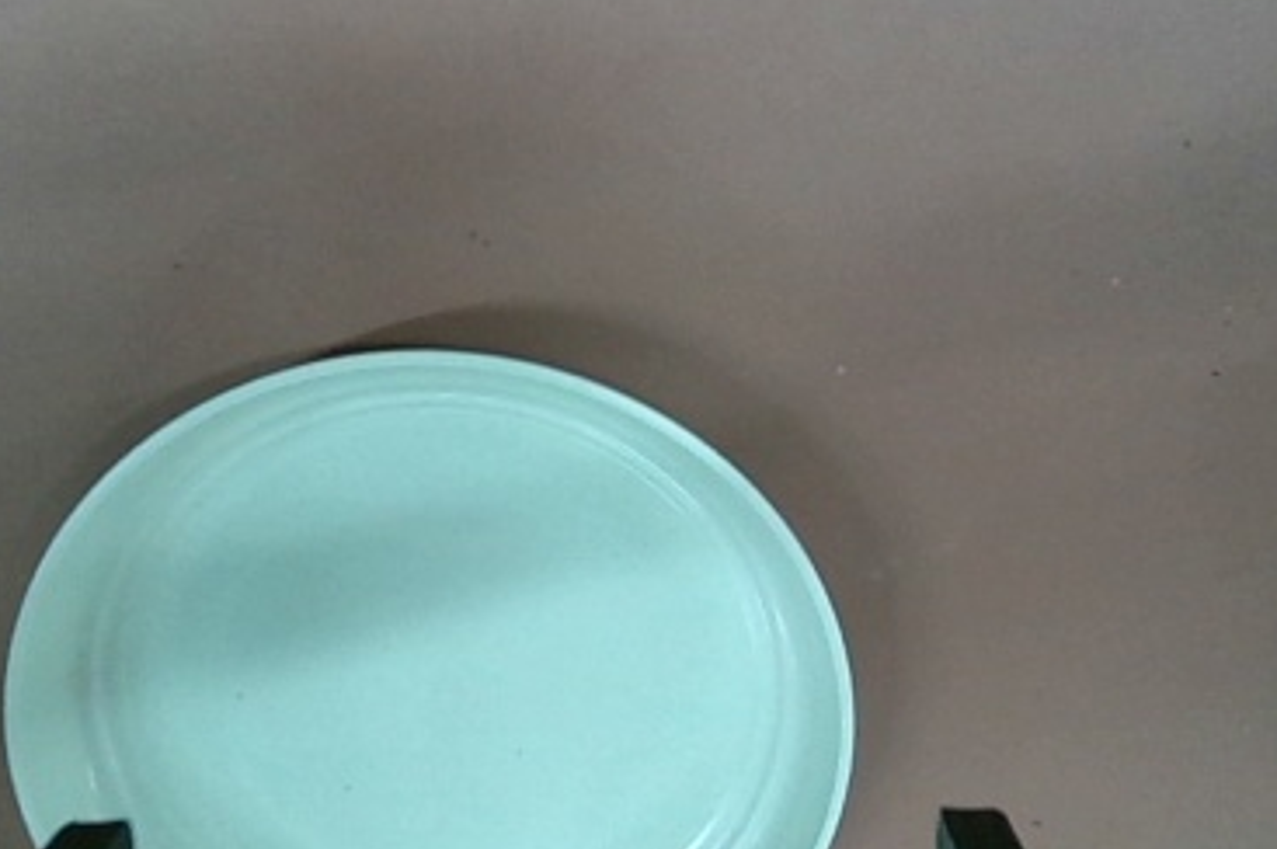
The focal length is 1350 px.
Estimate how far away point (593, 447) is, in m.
0.314
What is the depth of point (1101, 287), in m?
0.321
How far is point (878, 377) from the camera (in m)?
0.324
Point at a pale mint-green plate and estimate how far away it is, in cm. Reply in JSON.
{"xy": [447, 669], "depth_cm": 33.6}
